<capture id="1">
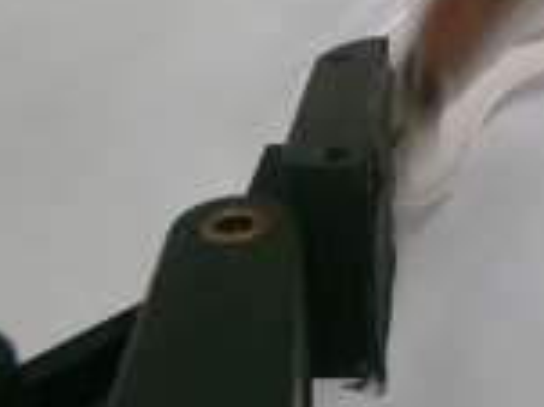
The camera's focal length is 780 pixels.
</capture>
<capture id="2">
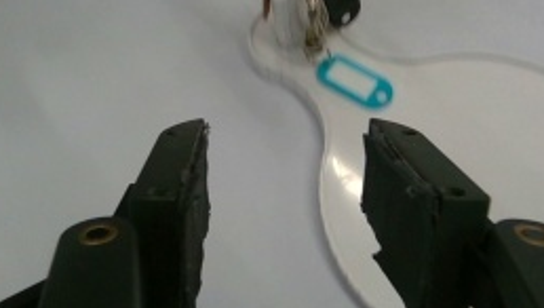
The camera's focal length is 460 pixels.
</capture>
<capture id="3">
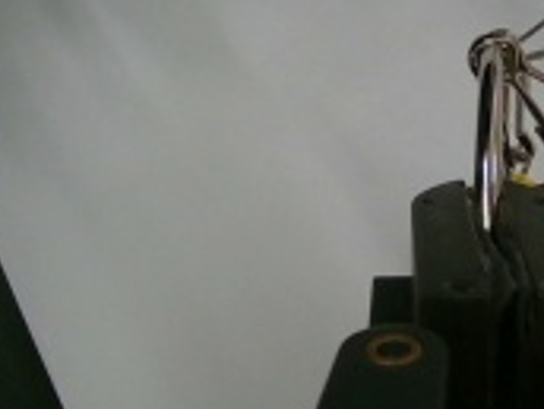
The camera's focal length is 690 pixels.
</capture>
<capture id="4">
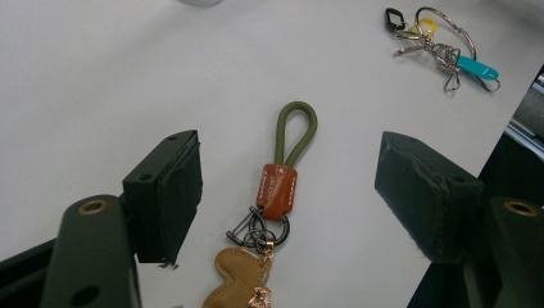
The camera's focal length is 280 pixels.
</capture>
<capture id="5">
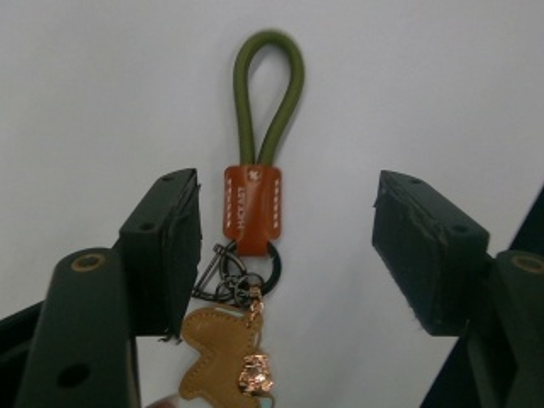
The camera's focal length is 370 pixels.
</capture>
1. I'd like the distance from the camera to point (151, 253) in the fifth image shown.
~7.5 centimetres.
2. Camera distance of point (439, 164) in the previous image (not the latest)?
~8.1 centimetres.
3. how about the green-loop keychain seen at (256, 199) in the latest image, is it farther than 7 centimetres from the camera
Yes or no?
Yes.
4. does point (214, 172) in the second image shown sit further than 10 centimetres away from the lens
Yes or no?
Yes.
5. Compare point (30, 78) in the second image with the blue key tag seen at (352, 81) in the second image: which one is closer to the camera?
The blue key tag seen at (352, 81) in the second image.
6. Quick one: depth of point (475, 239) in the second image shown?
~7.5 centimetres.
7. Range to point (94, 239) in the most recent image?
~16.3 centimetres.
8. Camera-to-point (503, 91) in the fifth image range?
~18.9 centimetres.
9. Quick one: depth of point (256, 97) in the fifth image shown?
~17.6 centimetres.
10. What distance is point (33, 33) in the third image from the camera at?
~43.0 centimetres.
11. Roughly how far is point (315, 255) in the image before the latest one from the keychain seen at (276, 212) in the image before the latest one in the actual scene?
~4.0 centimetres.
